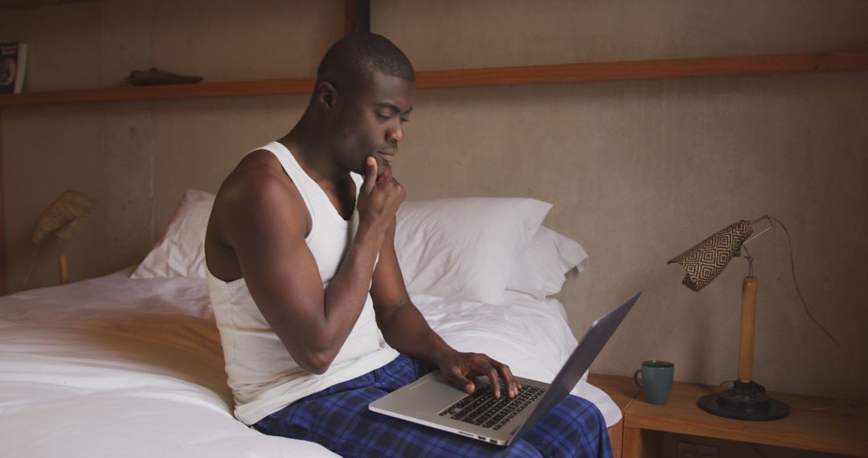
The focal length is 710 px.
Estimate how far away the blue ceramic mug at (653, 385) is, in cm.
195.8
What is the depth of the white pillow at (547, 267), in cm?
228.3
